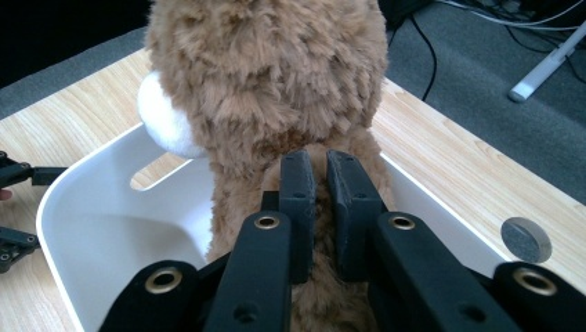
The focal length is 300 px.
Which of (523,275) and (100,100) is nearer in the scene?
(523,275)

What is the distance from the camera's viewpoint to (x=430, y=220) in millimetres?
186

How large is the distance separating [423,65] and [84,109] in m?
1.313

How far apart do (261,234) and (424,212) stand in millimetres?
148

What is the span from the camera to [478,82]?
1277mm

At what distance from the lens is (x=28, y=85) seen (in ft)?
4.106

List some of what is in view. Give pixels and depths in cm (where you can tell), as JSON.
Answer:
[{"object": "tub", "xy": [104, 227], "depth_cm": 22.2}, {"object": "small grey disc", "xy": [525, 240], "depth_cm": 32.0}, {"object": "bear", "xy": [263, 83]}]

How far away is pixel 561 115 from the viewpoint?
1195 mm

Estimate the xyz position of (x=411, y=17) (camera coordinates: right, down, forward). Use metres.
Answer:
(0.593, -0.741, 1.492)

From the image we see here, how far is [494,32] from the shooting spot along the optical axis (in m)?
1.444

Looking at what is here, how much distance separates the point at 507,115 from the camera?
46.88 inches

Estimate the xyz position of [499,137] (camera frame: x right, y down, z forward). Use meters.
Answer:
(0.789, -0.107, 1.135)

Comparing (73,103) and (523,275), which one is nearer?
(523,275)

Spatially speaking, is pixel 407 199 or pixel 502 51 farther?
pixel 502 51

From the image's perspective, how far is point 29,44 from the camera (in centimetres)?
113.6

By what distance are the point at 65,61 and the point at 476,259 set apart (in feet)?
5.499

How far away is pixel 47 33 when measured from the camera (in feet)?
3.758

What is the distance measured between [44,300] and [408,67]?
1.395m
